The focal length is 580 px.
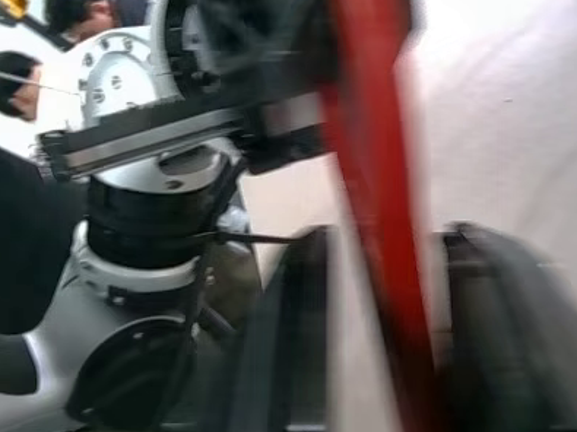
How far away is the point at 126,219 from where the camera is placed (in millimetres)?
260

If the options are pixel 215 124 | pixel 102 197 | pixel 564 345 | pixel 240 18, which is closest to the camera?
pixel 564 345

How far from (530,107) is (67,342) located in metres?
0.257

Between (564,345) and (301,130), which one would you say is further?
(301,130)

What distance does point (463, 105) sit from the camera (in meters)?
0.336

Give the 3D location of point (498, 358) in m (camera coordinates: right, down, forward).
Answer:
(0.024, 0.016, 0.064)

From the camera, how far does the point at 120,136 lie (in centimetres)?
13.0

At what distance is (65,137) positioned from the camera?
13.1 centimetres

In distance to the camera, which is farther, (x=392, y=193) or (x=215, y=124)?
(x=215, y=124)

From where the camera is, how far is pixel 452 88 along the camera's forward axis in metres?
0.354

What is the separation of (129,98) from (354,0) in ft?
0.612

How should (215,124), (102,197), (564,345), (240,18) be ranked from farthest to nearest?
1. (102,197)
2. (215,124)
3. (240,18)
4. (564,345)

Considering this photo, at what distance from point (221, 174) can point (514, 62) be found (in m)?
0.180

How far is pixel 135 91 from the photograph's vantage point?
0.234 metres

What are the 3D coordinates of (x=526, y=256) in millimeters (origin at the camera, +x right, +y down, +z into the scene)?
(33, 6, 78)

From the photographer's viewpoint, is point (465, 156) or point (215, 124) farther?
point (465, 156)

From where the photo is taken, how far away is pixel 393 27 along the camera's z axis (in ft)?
0.209

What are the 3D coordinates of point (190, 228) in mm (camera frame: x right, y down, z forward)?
(-45, 6, 272)

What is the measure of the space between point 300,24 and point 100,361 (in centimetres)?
24.9

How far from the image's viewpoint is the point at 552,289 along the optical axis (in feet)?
0.234

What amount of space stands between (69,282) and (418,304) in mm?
252

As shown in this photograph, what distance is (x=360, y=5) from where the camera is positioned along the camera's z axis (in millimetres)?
63
